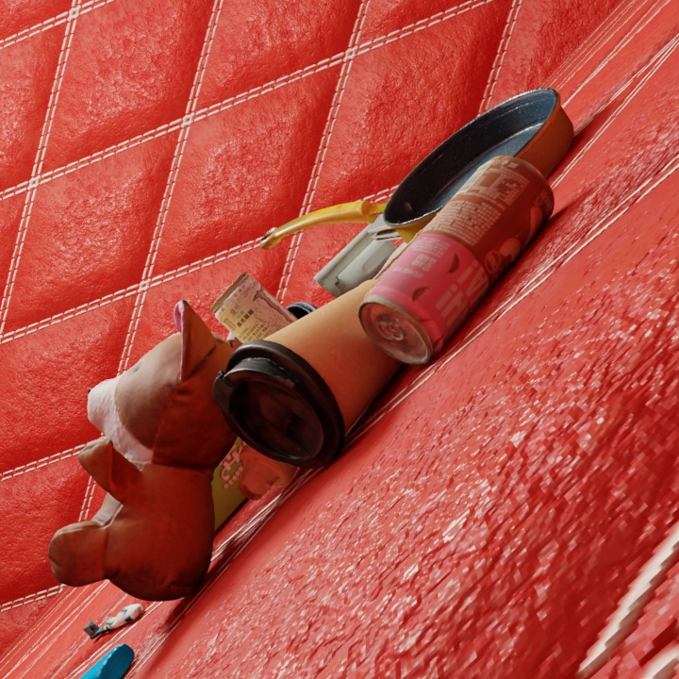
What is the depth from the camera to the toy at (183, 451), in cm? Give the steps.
Edges: (183, 301), (88, 584)
Real size parallel to the image plane ~ 21.0 cm
Apparent size = sqrt((183 - 88)**2 + (584 - 301)**2) = 299 px
Focal length ~ 870 px
Distance = focal length * real size / apparent size = 870 * 21.0 / 299 = 61.1 cm
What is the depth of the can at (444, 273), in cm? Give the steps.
Edges: (532, 165), (380, 348)
Real size parallel to the image plane ~ 15.1 cm
Apparent size = sqrt((532 - 380)**2 + (348 - 165)**2) = 238 px
Distance = focal length * real size / apparent size = 870 * 15.1 / 238 = 55.2 cm
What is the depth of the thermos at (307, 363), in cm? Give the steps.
Edges: (232, 430), (385, 353)
Real size parallel to the image plane ~ 11.4 cm
Apparent size = sqrt((385 - 232)**2 + (430 - 353)**2) = 171 px
Distance = focal length * real size / apparent size = 870 * 11.4 / 171 = 58.0 cm
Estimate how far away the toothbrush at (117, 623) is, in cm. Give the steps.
Edges: (85, 633), (144, 607)
Real size parallel to the image plane ~ 6.0 cm
Apparent size = sqrt((144 - 85)**2 + (633 - 607)**2) = 64 px
Distance = focal length * real size / apparent size = 870 * 6.0 / 64 = 81.6 cm
